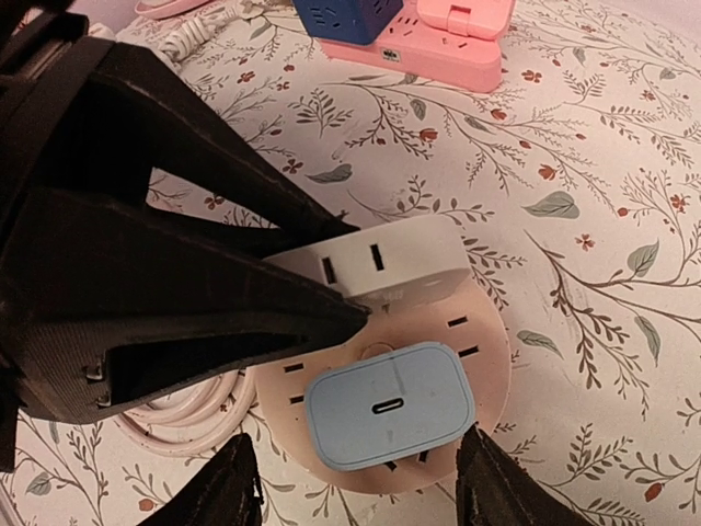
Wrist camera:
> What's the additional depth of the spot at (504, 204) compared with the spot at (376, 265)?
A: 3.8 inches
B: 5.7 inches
A
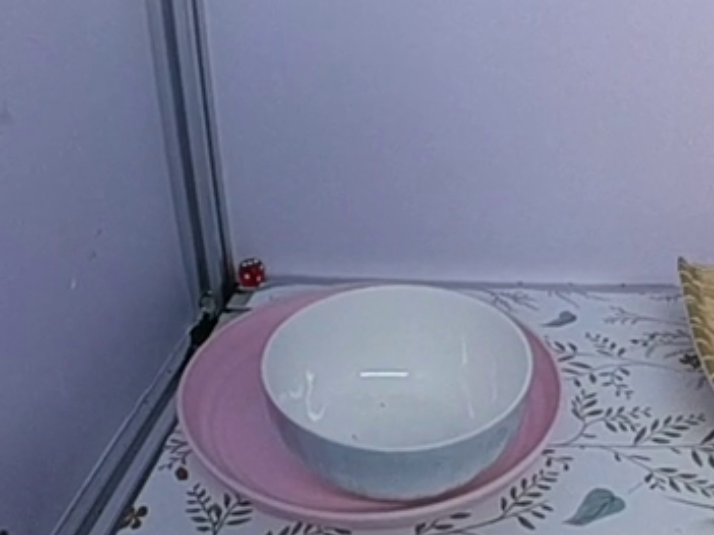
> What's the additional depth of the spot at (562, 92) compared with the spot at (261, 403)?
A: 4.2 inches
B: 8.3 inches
A
